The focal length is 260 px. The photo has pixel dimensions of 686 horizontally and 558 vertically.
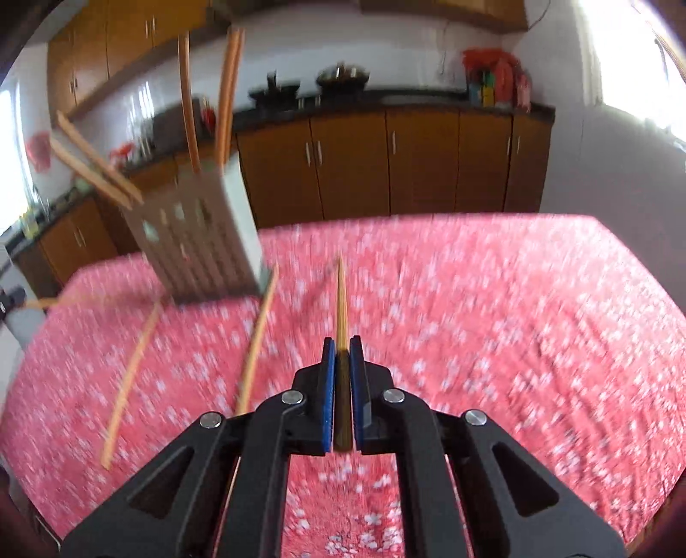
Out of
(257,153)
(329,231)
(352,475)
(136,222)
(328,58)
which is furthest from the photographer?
(328,58)

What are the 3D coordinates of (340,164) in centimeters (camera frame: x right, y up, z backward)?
(-1.1, 59.6, -128.8)

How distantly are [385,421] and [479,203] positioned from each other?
5.663ft

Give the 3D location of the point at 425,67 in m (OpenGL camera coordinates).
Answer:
(0.593, 1.504, -1.370)

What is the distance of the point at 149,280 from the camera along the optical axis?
0.34 m

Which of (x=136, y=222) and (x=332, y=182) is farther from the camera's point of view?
(x=332, y=182)

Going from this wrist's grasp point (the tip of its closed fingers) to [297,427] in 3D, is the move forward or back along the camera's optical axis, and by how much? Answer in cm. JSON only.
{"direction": "back", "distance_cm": 6.3}

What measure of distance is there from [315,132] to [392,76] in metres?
0.87

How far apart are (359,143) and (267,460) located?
1388 millimetres

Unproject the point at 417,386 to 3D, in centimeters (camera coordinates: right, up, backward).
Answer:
(5.8, -8.3, -18.7)

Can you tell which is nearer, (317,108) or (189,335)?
(189,335)

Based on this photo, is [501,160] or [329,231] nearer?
[329,231]

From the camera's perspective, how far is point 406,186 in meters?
1.39

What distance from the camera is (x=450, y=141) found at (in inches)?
48.33

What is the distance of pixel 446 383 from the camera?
0.608 feet

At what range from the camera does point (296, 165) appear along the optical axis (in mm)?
1270

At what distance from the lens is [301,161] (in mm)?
1257

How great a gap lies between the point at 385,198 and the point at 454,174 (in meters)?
0.44

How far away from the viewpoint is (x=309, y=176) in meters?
1.31

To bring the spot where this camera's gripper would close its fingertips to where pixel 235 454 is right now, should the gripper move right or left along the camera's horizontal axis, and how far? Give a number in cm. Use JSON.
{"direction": "left", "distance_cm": 3.2}

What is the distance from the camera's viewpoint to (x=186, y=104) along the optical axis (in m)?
0.14

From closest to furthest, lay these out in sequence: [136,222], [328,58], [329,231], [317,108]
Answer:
[136,222] < [329,231] < [317,108] < [328,58]

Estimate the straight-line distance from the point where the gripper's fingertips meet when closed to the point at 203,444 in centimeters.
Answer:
8.6

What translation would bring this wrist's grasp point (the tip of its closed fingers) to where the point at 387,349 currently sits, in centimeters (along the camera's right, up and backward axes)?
(3.8, -2.4, -9.0)

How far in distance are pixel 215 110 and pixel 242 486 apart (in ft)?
6.68

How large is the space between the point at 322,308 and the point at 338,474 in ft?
0.53

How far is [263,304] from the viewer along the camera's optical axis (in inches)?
10.76
